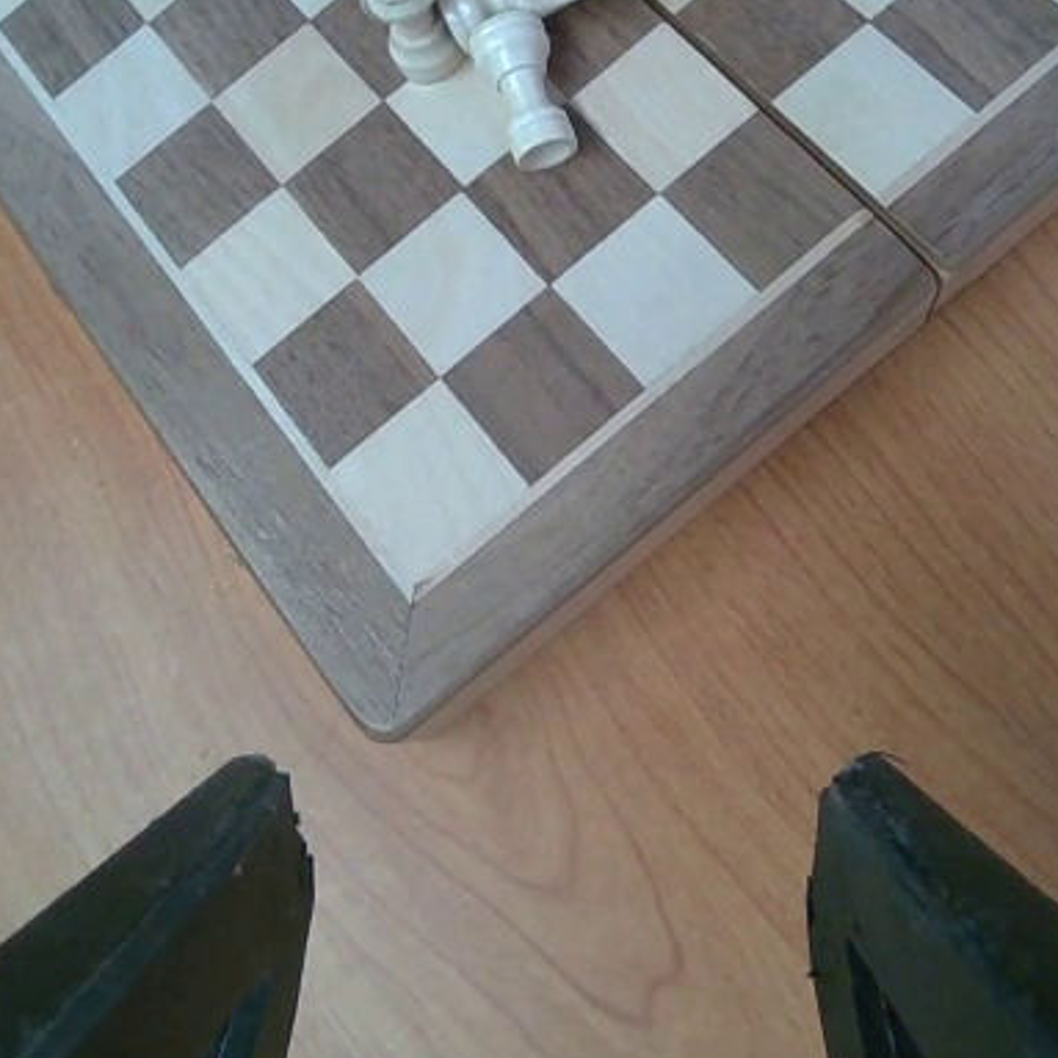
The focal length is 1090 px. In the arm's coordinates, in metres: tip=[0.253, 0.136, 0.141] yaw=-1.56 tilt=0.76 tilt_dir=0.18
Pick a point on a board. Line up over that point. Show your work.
Board: pixel (446, 377)
Where the gripper would land: (658, 784)
Offset right in the image ≈ -0.040 m
Offset up in the image ≈ 0.080 m
Image right, in the arm's axes = (cos(yaw), sin(yaw)) = (cos(-1.56), sin(-1.56)) = (0.011, -1.000)
Image up, in the arm's axes = (-sin(yaw), cos(yaw)) = (1.000, 0.011)
Move = offset right * image right + offset up * image up = -0.040 * (0.011, -1.000) + 0.080 * (1.000, 0.011) = (0.080, 0.041) m
New position = tip + move = (0.253, 0.136) + (0.080, 0.041) = (0.333, 0.177) m
Length of the move = sqrt(0.080^2 + 0.041^2) = 0.090 m
Lined up before moving (within 0.02 m)? 0.090 >= 0.02, so no
